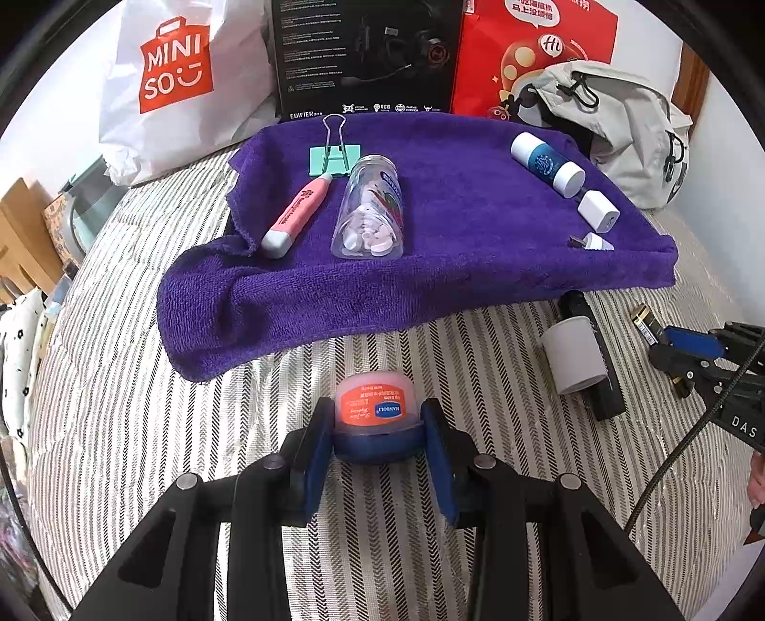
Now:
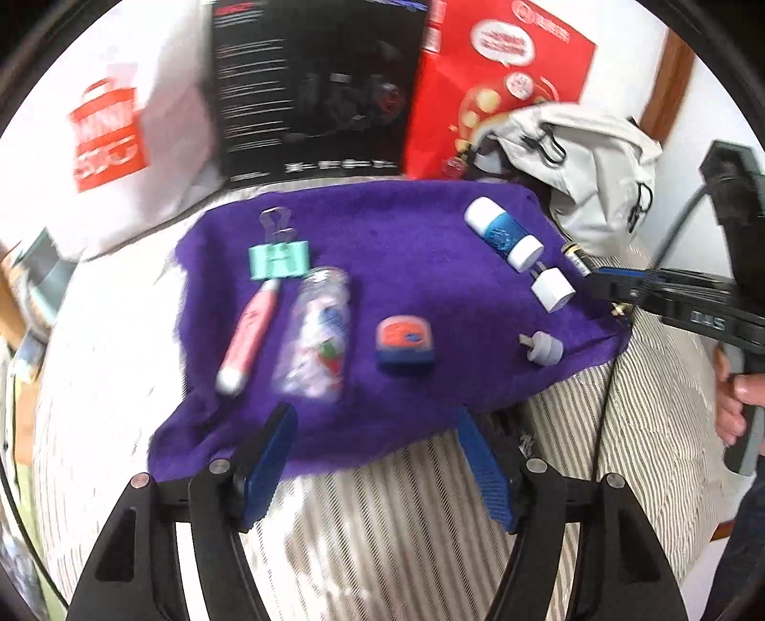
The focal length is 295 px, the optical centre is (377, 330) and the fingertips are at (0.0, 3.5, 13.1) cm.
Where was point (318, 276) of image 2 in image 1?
[374, 157]
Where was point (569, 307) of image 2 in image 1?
[615, 231]
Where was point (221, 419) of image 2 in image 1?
[260, 263]
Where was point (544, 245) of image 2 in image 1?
[585, 172]
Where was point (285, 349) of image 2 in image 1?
[339, 214]
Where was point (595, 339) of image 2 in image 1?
[645, 249]
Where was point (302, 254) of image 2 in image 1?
[358, 154]
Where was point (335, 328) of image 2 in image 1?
[392, 191]
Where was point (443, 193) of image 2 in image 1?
[489, 130]
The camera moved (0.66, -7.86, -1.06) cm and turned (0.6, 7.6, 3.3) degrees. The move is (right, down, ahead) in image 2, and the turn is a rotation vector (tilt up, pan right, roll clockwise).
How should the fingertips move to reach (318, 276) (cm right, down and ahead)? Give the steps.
Same point in image 1: (374, 157)
Lens distortion: too large to triangulate
Estimated depth ≈ 18.4 cm
Right of the camera ≈ -3.8 cm
Down from the camera ≈ -3.5 cm
Offset = (right, down, depth) - fingertips = (-3.8, -3.5, 18.4) - (0.0, 3.5, 13.1) = (-3.8, -7.0, 5.3) cm
Between the fingers? no
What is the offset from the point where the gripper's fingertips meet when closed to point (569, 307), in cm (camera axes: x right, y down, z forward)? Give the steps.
Same point in image 1: (615, 231)
Lens distortion: too large to triangulate
Estimated depth ≈ 23.6 cm
Right of the camera ≈ 18.2 cm
Down from the camera ≈ -2.2 cm
Offset = (right, down, depth) - fingertips = (18.2, -2.2, 23.6) - (0.0, 3.5, 13.1) = (18.2, -5.7, 10.5) cm
Between the fingers? no
